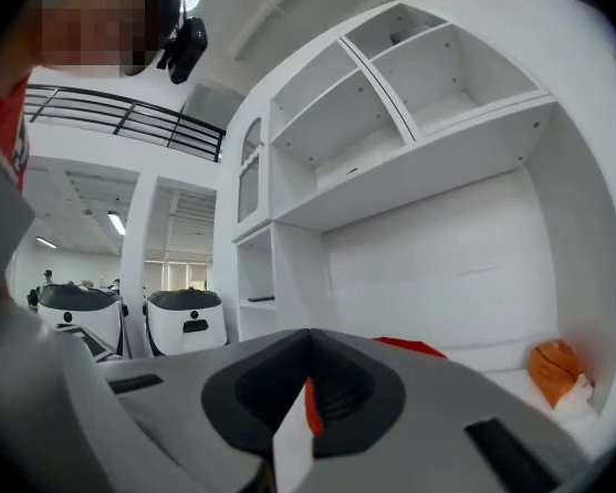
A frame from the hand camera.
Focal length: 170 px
> How far away from the viewer does pixel [288, 115] sit? Report lengths in m. Tell me briefly.
Around 0.622m.
> Is the distance from the camera to pixel [355, 260] greater than the distance to pixel [244, 116]? True or false?
False
> please estimate depth for pixel [377, 132]
Report lengths in m. Tell me briefly.
It's 0.469m away.
> Which lies at the greater depth: pixel [442, 171] or pixel [375, 102]? Tell me briefly.
I think pixel [375, 102].
> Can you tell how far pixel [166, 172] is from the camera? Report lengths in m. Tell me briefly.
It's 1.474m away.
